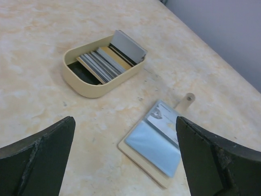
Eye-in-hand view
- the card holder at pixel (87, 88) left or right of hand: Left
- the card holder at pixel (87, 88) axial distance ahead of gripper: 12.8 centimeters
